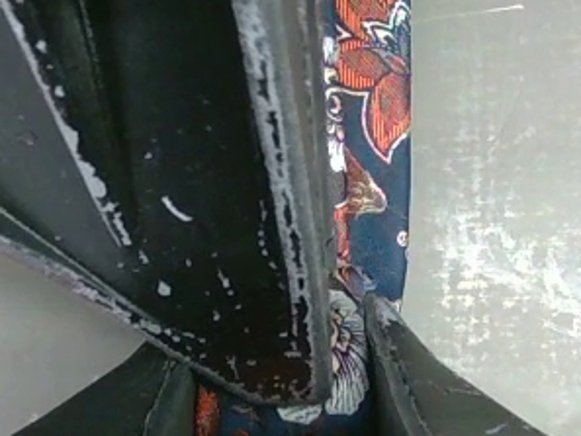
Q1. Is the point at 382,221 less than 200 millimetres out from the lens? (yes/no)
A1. Yes

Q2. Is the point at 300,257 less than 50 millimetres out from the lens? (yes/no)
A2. No

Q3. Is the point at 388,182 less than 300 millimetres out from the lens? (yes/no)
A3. Yes

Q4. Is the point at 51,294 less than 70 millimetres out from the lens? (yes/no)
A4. No

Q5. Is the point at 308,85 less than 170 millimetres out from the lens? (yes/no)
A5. Yes

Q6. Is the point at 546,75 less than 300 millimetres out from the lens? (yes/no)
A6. Yes

